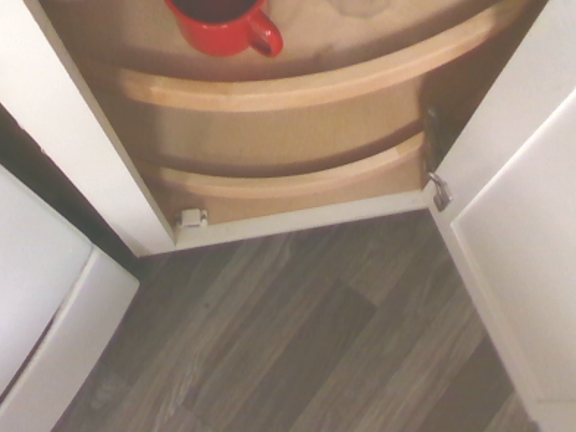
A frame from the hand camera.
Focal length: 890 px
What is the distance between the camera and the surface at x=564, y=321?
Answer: Looks like 83.3 centimetres.
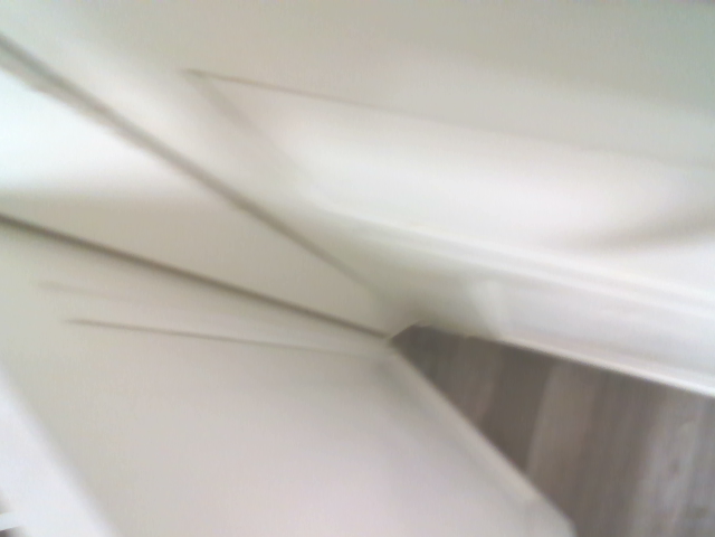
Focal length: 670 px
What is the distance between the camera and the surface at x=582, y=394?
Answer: Looks like 85.6 centimetres.
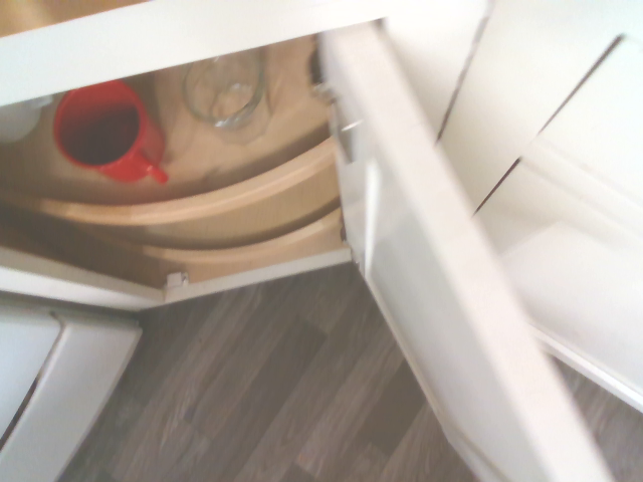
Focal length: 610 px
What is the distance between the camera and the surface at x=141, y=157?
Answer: Looks like 59.6 centimetres.
